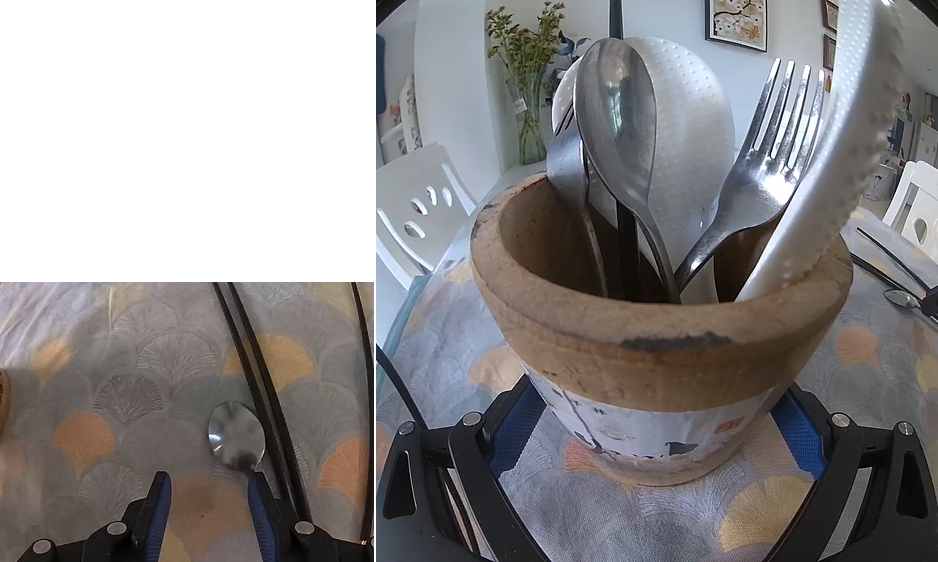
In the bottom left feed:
Q1. When you look at this picture and think about how far things are from the camera, which would you say is nearer, the fan-patterned tablecloth at (128, 378) or the metal spoon at (237, 436)?
A1. The metal spoon

Q2. Tell me if the metal spoon at (237, 436) would slide into a 5.6 cm opening without touching the sides. True or false?
A2. True

Q3. The metal spoon at (237, 436) to the fan-patterned tablecloth at (128, 378), how far? Give it in centimeters.
A3. Around 9.0 cm

